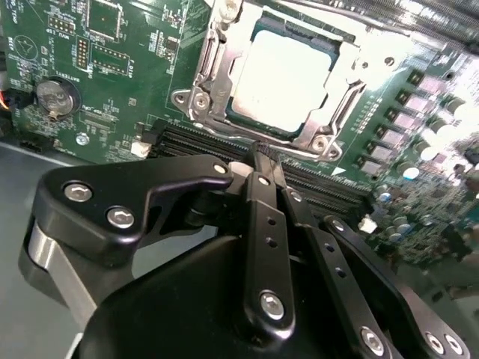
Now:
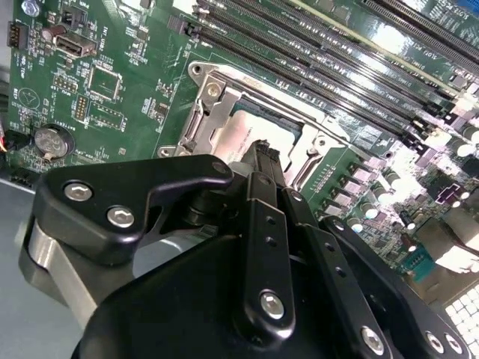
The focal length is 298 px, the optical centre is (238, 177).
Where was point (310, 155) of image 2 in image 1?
[350, 85]
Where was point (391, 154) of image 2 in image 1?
[452, 74]
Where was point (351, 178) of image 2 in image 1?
[402, 110]
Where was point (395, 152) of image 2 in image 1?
[458, 72]
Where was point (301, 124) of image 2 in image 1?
[338, 43]
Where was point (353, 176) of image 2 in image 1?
[405, 107]
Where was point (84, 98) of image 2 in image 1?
[84, 40]
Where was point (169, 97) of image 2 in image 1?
[178, 28]
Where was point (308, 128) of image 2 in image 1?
[347, 48]
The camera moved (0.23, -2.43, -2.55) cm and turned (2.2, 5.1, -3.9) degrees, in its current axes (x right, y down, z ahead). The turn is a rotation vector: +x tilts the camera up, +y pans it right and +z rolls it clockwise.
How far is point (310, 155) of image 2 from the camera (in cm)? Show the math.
Same point in image 1: (350, 85)
Lens distortion: small
With the camera's turn undone = (350, 85) rotated by (-2.2, -5.1, 3.9) degrees = (325, 106)
Parallax in y = 106 - 155 = -49 px
Pixels from centre = 106 - 177 = -71 px
Depth = (focal length * move down - pixels from centre * move ahead) / parallax = (298 * (-2.43) - (-71) * (-2.55)) / (-49) = (-724.14 - 181.05) / (-49) = -905.19 / (-49) = 18.5 cm
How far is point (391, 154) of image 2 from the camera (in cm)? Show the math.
Same point in image 1: (452, 74)
Lens distortion: small
With the camera's turn undone = (452, 74) rotated by (-2.2, -5.1, 3.9) degrees = (418, 105)
Parallax in y = 105 - 154 = -49 px
Pixels from centre = 105 - 177 = -72 px
Depth = (focal length * move down - pixels from centre * move ahead) / parallax = (298 * (-2.43) - (-72) * (-2.55)) / (-49) = (-724.14 - 183.6) / (-49) = -907.74 / (-49) = 18.5 cm
